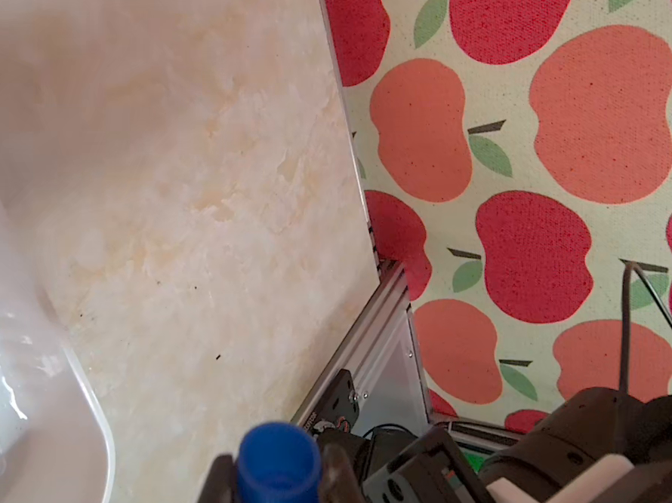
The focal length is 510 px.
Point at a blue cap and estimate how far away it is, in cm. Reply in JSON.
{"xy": [277, 463], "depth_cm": 8.9}
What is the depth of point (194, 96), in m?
0.43
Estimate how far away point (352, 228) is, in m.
0.66
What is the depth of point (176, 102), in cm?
41.6
